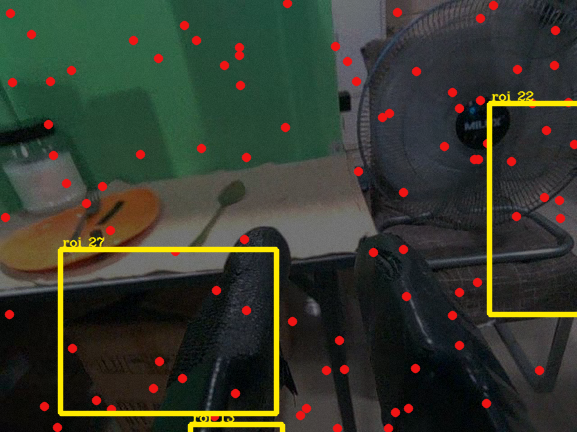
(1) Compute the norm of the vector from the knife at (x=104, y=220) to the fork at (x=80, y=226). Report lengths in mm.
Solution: 35 millimetres
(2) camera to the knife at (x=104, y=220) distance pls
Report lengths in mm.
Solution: 551 millimetres
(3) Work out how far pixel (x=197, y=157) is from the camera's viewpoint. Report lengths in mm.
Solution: 665 millimetres
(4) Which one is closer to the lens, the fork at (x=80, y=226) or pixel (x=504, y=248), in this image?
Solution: the fork at (x=80, y=226)
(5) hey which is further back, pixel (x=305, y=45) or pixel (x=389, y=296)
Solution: pixel (x=305, y=45)
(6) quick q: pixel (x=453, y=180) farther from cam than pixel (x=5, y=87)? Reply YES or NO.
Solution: YES
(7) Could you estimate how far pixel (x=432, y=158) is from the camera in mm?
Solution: 757 millimetres
